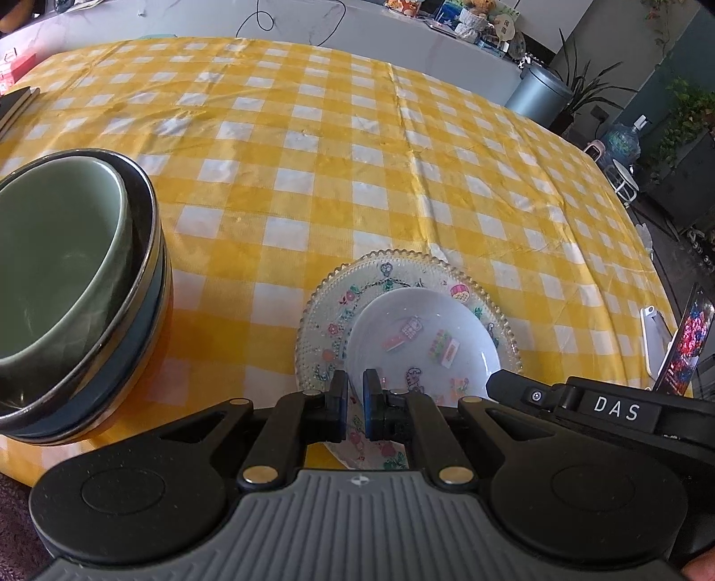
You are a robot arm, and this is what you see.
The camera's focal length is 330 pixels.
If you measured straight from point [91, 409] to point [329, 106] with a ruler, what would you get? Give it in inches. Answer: roughly 13.6 inches
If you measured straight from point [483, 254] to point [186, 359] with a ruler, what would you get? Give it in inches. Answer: roughly 9.5 inches
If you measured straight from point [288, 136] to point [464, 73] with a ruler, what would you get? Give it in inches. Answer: roughly 58.3 inches
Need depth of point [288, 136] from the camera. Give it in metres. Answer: Roughly 0.273 metres from the viewpoint.
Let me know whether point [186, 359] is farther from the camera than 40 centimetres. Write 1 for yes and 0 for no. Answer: 0
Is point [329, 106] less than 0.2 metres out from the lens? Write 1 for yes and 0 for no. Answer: 0
